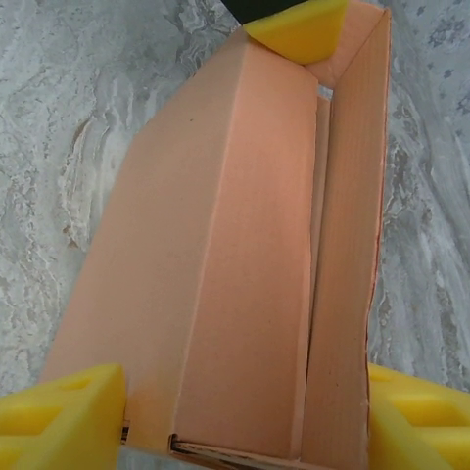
fingertips to the box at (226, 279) under 5.1 cm? Reply YES or NO.
Answer: YES
